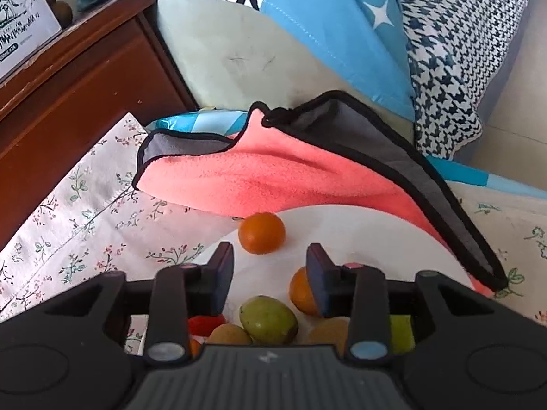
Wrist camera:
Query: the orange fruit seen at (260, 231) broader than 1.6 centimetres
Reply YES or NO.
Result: YES
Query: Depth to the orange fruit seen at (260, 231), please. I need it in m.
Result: 0.216
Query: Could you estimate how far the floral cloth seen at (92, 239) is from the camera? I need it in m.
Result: 0.325
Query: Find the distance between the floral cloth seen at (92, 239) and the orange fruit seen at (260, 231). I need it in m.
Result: 0.212
